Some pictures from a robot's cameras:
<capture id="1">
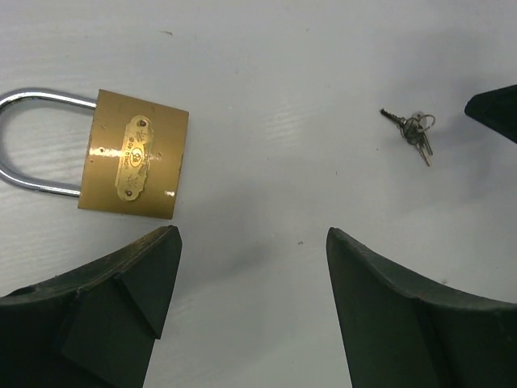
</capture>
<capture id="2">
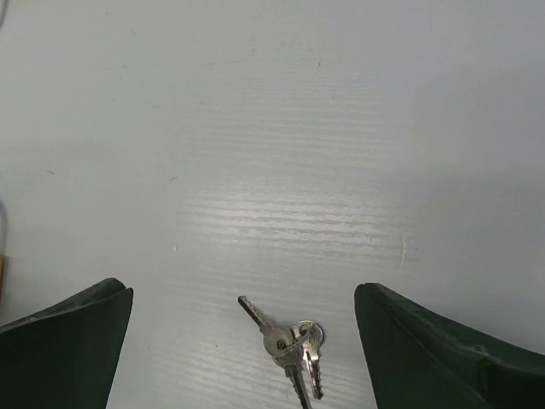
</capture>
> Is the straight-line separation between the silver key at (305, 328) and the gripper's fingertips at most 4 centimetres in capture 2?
No
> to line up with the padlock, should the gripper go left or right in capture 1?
left
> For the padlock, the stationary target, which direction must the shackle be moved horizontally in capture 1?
right
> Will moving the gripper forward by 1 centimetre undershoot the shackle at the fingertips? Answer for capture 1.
Yes
